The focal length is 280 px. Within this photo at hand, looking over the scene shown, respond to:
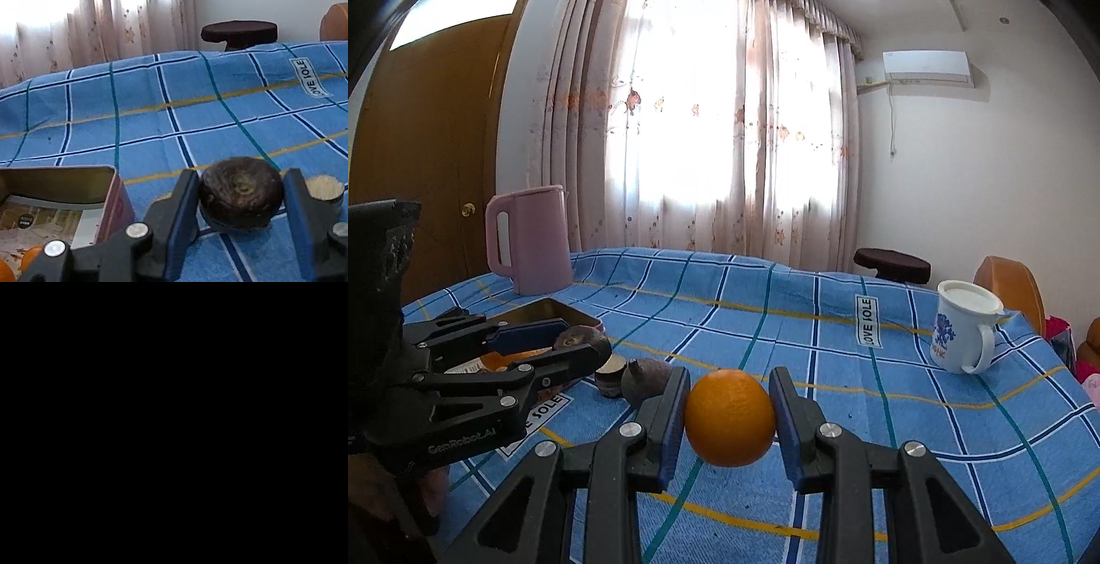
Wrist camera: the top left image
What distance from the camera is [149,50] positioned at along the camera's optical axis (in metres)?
1.922

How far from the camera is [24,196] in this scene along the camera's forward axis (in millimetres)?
262

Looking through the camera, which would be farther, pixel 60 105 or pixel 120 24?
pixel 120 24

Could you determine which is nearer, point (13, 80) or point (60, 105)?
point (60, 105)

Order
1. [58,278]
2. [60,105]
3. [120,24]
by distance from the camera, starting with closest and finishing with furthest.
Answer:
[58,278] < [60,105] < [120,24]

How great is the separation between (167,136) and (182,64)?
148 millimetres

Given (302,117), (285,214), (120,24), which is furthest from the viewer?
(120,24)

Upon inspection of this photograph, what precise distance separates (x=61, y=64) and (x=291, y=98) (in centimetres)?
117.0

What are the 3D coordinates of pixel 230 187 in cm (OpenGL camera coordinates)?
(2.3, -2.0, -11.6)

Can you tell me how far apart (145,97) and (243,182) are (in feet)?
1.068

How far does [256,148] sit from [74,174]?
0.190 meters

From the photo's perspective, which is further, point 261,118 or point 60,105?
point 60,105

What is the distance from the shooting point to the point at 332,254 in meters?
0.067

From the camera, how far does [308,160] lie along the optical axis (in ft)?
0.860

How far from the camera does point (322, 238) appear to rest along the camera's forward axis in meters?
0.071

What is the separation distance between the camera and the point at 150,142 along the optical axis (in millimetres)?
342

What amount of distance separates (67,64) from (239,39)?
1.271 m

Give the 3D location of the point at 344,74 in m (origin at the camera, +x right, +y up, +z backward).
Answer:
(0.295, 0.112, -0.415)

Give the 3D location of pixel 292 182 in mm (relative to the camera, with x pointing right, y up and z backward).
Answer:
(45, -17, -102)

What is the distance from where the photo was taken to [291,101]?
38.1 centimetres

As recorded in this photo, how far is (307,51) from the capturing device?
434mm

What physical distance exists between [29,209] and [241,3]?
2.504 m

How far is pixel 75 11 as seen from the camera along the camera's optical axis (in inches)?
50.12
